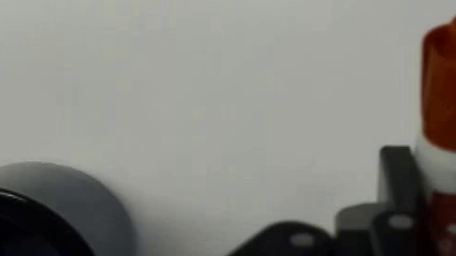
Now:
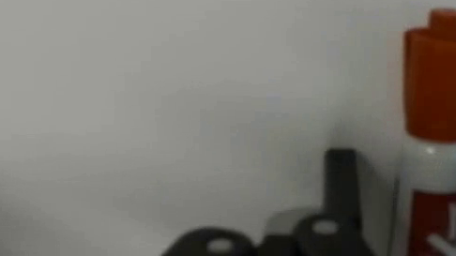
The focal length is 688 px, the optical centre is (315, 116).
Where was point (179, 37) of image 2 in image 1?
[233, 115]
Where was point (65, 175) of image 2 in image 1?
[205, 196]
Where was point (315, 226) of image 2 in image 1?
on the gripper
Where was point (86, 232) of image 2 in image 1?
[223, 221]
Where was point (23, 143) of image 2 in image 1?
[183, 187]
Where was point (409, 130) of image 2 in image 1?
moved
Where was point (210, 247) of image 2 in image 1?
on the gripper
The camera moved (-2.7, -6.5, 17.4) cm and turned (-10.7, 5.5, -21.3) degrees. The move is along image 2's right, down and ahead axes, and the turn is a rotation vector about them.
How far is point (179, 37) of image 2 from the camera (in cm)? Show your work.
Match in image 1: (233, 115)
Lens distortion: small
Corrected for the turn = (233, 115) rotated by (10.7, -5.5, 21.3) degrees = (194, -57)
Disparity in y = -57 - 37 = -94 px
Pixels from centre = -57 - 116 = -173 px
Depth = (focal length * move down - pixels from centre * move ahead) / disparity = (688 * (-6.5) - (-173) * 17.4) / (-94) = (-4472 - (-3010.2)) / (-94) = -1461.8 / (-94) = 15.6 cm
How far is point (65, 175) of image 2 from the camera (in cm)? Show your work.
Match in image 1: (205, 196)
Lens distortion: small
Corrected for the turn = (205, 196) rotated by (10.7, -5.5, 21.3) degrees = (139, 11)
Disparity in y = 11 - 175 = -164 px
Pixels from centre = 11 - 116 = -105 px
Depth = (focal length * move down - pixels from centre * move ahead) / disparity = (688 * (-6.5) - (-105) * 17.4) / (-164) = (-4472 - (-1827)) / (-164) = -2645 / (-164) = 16.1 cm
